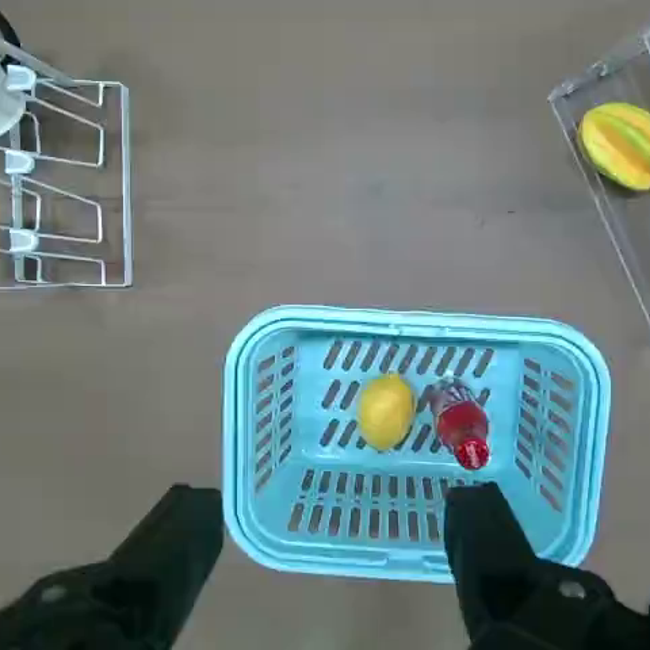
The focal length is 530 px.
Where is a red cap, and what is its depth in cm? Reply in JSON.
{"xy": [473, 454], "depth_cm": 43.1}
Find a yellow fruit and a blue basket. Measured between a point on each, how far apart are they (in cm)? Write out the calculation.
Yellow fruit: pixel (624, 138), depth ≈ 51.9 cm
Blue basket: pixel (317, 501), depth ≈ 54.4 cm
Gap in the image plane ≈ 48.2 cm
Depth gap = 54.4 − 51.9 = 2.5 cm
Distance = √(gap in the image plane² + depth gap²) = √(48.2² + 2.5²) = 48.3 cm
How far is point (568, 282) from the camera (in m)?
0.597
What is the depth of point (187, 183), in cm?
60.0
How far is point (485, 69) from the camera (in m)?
0.571
